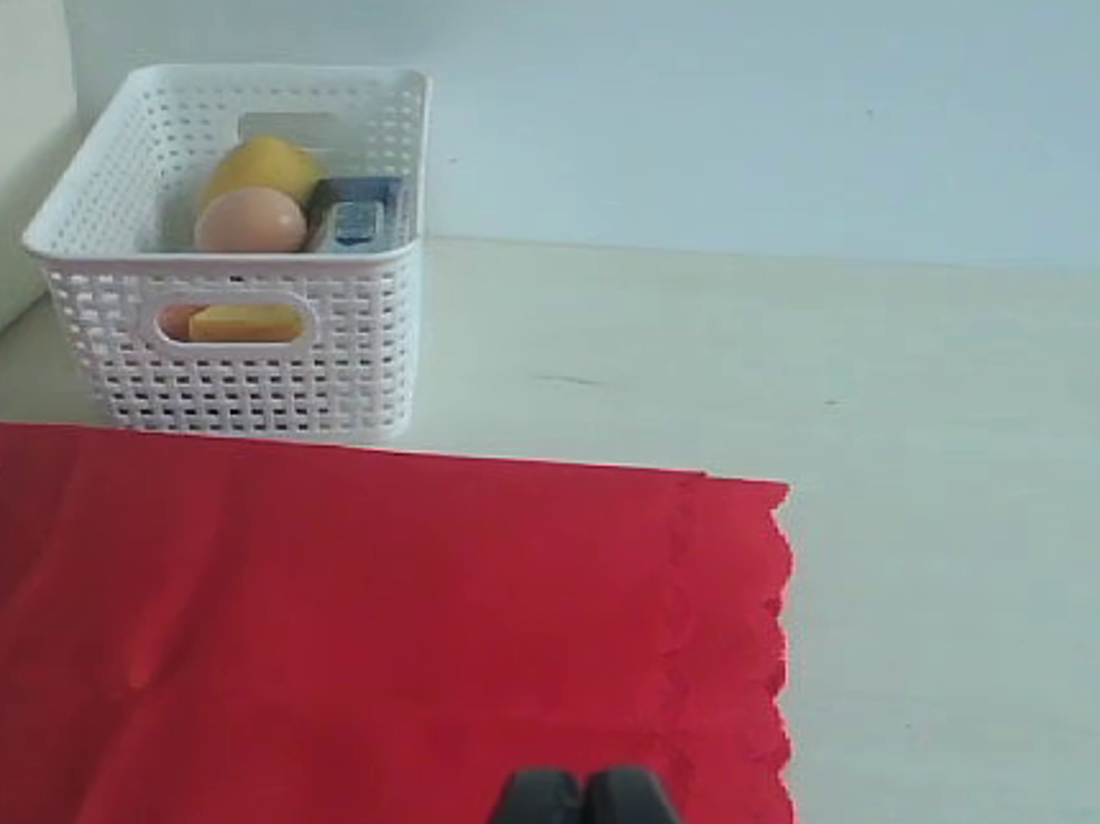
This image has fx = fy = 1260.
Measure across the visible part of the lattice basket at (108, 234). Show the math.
Real size ≈ 14.8 cm
Opposite edges: (24, 240), (420, 256)
Apparent size = √((420 - 24)² + (256 - 240)²) = 396 px
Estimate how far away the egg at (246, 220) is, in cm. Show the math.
Real size ≈ 4.9 cm
Opposite edges: (198, 220), (303, 220)
Apparent size = 303 - 198 = 105 px
Depth = focal length × real size / apparent size = 1260 × 4.9 / 105 = 58.8 cm
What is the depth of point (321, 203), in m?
0.608
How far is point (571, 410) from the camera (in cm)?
55.2
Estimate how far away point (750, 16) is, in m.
0.605
